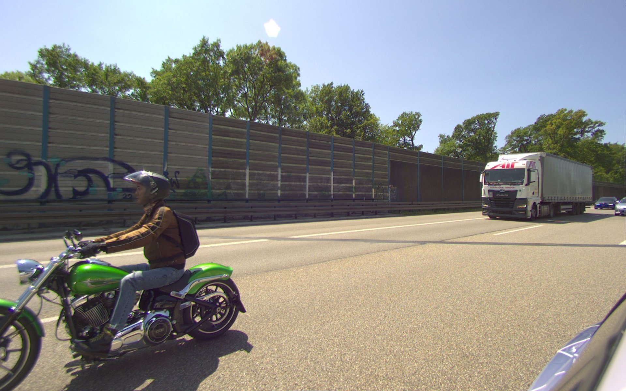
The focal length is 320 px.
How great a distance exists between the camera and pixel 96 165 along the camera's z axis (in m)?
12.4

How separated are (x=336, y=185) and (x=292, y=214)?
394cm

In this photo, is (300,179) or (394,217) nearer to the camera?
(300,179)

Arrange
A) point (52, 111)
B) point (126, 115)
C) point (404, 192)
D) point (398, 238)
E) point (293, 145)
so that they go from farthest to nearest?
point (404, 192) > point (293, 145) > point (126, 115) > point (52, 111) > point (398, 238)

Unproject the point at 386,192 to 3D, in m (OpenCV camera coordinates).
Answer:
(5.72, 0.02, 23.88)

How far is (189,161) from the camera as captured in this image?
48.1 feet

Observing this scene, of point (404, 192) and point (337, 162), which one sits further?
point (404, 192)

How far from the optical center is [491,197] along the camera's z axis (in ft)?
64.5

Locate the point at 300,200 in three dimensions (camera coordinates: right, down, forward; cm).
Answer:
(-50, 50, 1868)

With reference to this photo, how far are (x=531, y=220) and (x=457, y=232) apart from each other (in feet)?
29.9

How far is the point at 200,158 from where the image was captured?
49.1 feet

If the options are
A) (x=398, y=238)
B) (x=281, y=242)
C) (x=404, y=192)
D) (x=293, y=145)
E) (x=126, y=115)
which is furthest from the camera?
(x=404, y=192)

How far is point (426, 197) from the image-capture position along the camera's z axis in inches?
1069

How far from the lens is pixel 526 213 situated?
717 inches

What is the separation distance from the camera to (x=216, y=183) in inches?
608

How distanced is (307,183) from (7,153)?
1299 centimetres

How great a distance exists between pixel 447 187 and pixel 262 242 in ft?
79.9

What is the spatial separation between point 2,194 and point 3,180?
18.0 inches

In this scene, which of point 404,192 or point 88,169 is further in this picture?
point 404,192

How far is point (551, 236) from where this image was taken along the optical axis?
11.6m

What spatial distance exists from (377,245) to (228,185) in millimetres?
8946

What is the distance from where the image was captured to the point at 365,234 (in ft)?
38.8

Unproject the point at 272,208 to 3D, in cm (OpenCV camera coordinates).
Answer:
(-197, 85, 1742)
